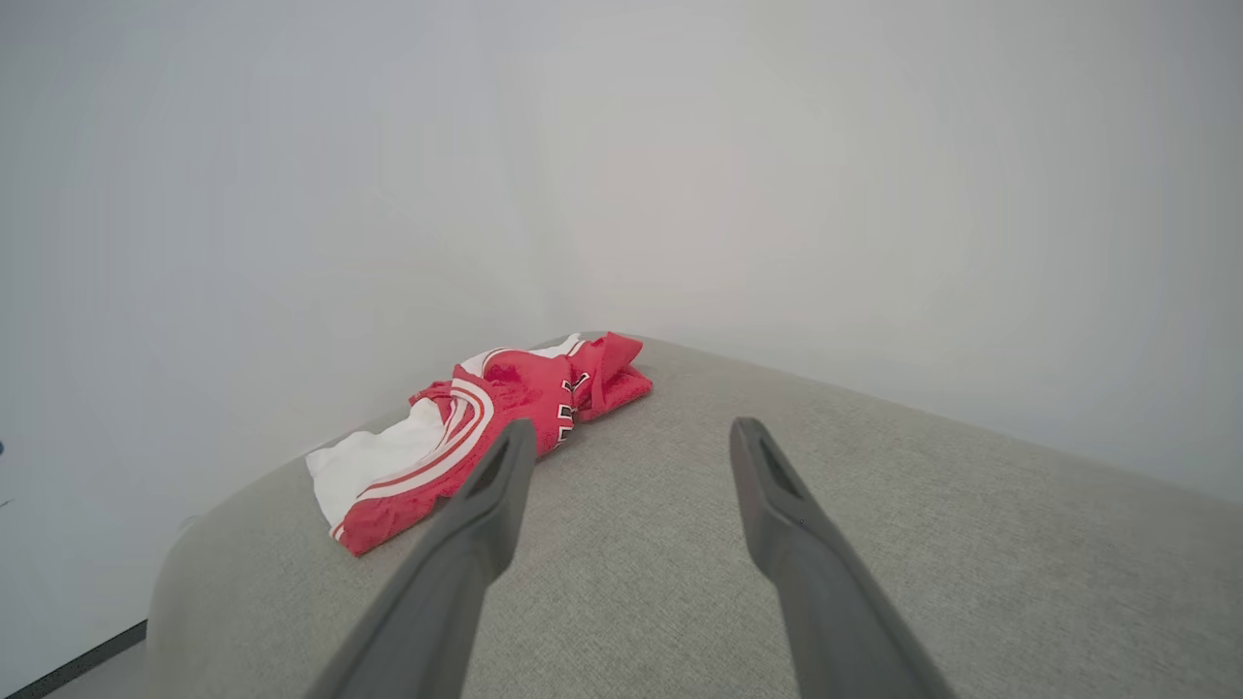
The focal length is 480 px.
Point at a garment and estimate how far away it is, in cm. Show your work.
Pixel: (386, 472)
Edge pixels: (320, 508), (629, 338)
Size in the image = √((629 − 320)² + (508 − 338)²) = 353 px
Actual size ≈ 27.9 cm
Distance = focal length × actual size ÷ size in the image = 480 × 27.9 ÷ 353 = 37.9 cm
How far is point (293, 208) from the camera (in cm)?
81.1
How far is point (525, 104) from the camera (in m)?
0.79
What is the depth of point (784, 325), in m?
0.58
